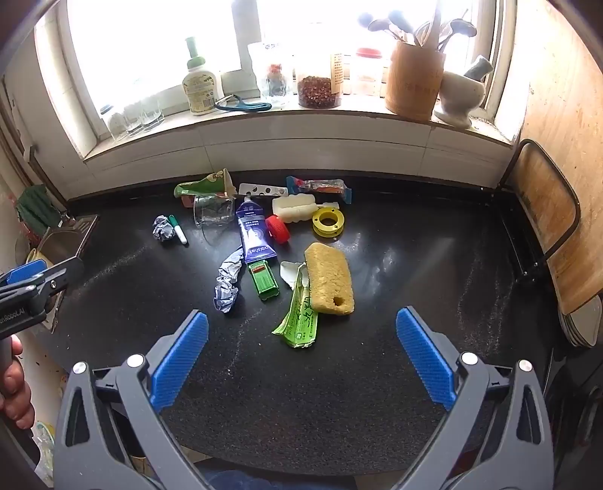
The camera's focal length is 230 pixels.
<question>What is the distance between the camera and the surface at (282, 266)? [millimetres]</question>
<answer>361</answer>
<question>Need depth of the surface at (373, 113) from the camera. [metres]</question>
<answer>0.340</answer>
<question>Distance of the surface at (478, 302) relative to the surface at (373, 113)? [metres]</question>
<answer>0.382</answer>
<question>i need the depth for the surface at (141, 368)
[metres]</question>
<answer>0.060</answer>
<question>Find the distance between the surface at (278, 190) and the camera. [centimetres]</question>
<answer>47.6</answer>
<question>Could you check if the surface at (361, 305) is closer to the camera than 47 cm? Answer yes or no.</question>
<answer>Yes.</answer>
